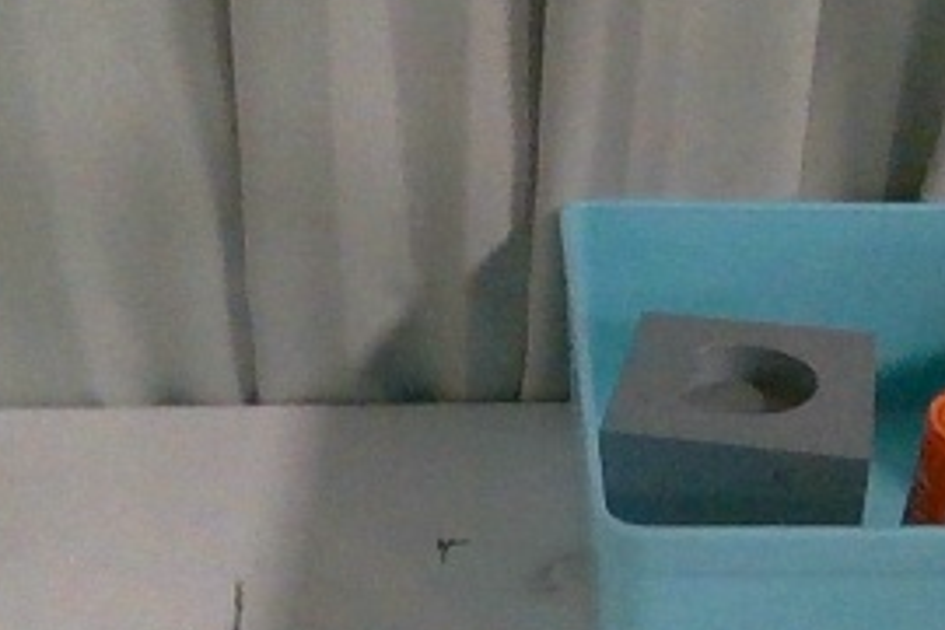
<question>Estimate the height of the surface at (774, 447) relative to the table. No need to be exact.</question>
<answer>approx. 4 inches</answer>
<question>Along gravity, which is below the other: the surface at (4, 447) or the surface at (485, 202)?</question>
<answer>the surface at (4, 447)</answer>
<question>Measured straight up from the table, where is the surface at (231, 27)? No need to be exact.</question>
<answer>approx. 7 inches</answer>
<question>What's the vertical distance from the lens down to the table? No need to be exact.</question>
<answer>approx. 13 inches</answer>
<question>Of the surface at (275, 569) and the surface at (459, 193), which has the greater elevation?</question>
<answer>the surface at (459, 193)</answer>
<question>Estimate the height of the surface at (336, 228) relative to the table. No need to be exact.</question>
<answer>approx. 4 inches</answer>
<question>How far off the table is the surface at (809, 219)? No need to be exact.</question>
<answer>approx. 4 inches</answer>
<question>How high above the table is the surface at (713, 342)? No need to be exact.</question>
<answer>approx. 4 inches</answer>
